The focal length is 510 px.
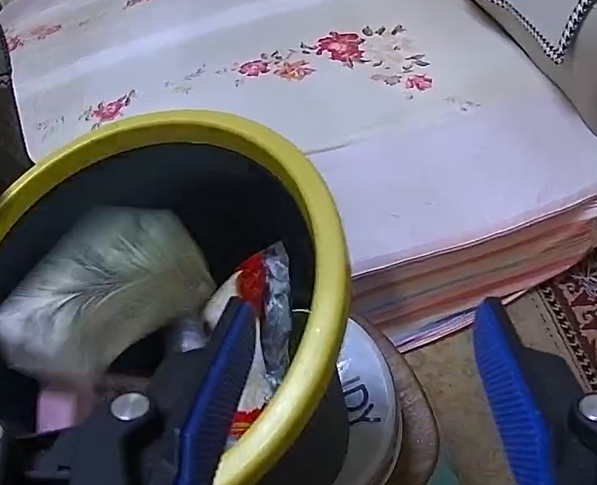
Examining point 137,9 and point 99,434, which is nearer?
point 99,434

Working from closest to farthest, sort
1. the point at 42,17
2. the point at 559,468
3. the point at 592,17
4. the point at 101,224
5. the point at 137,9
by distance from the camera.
the point at 559,468, the point at 101,224, the point at 592,17, the point at 137,9, the point at 42,17

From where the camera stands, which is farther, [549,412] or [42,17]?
[42,17]

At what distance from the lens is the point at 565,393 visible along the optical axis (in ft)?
0.26

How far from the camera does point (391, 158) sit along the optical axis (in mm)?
873

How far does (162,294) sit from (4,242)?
108 mm

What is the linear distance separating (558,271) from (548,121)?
0.28m

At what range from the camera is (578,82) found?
758mm

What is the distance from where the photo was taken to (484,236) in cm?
75.0

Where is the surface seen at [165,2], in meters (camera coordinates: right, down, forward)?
(-0.467, -0.786, 1.527)

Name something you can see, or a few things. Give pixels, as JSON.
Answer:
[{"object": "round white container", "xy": [360, 437]}]

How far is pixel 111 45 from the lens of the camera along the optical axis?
1.41m

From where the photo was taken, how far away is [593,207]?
0.77 meters

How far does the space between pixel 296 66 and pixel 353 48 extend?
0.14 metres

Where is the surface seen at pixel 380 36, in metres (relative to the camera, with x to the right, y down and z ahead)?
(0.189, -0.488, 1.127)

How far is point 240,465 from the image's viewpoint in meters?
0.16

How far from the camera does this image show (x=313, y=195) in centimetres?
22.6

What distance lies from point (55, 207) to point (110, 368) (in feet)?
0.35
